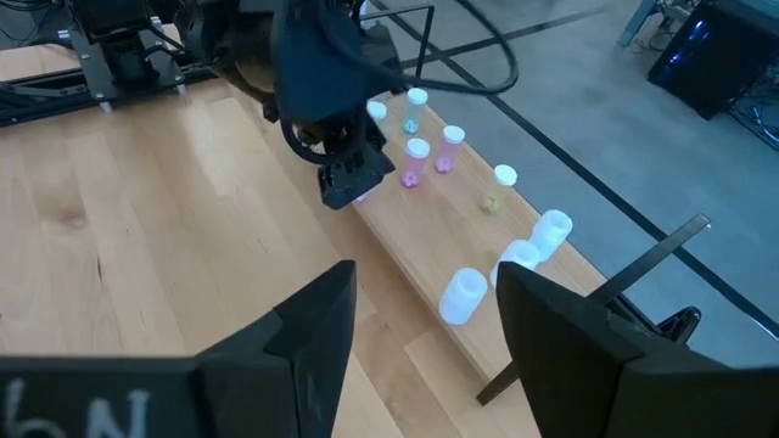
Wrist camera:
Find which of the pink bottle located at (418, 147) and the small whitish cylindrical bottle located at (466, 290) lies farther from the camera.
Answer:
the pink bottle
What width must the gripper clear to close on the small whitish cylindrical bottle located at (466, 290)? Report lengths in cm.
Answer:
3 cm
